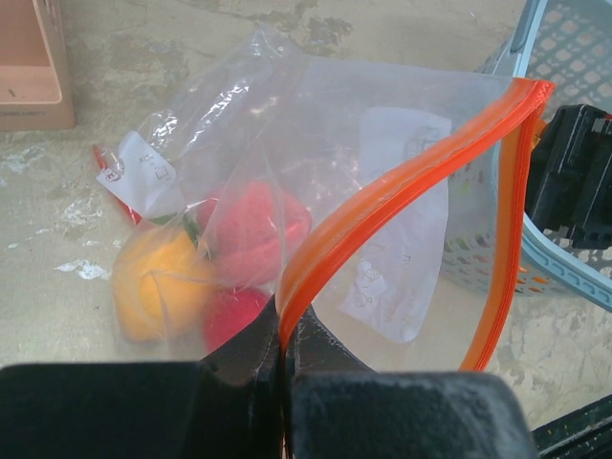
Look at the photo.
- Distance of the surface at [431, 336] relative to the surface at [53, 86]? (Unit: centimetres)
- around 44.3 cm
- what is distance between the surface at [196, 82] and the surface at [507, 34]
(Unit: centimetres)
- around 48.2 cm
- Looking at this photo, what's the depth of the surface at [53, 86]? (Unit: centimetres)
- around 32.9 cm
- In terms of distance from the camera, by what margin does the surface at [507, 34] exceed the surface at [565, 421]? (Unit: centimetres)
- around 12.6 cm
